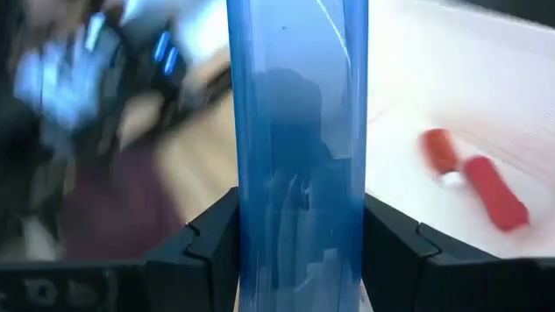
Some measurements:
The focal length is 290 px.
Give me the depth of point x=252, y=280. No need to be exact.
Its depth is about 8 centimeters.
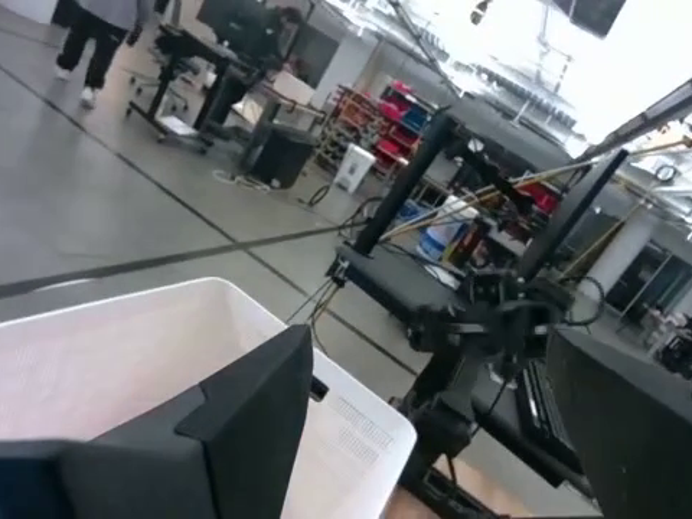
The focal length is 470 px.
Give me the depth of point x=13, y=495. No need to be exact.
Its depth is about 4 centimeters.
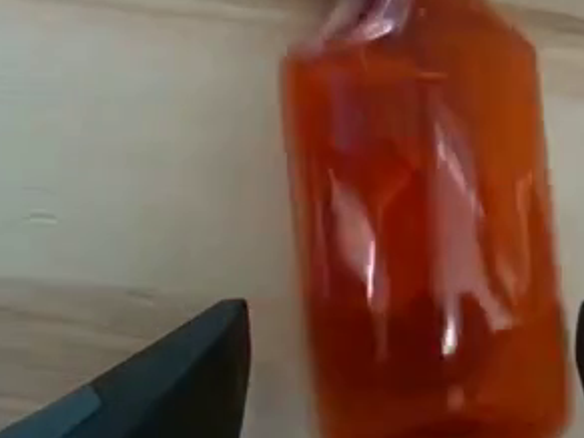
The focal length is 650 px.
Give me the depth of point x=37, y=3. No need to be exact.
Its depth is about 12 centimeters.
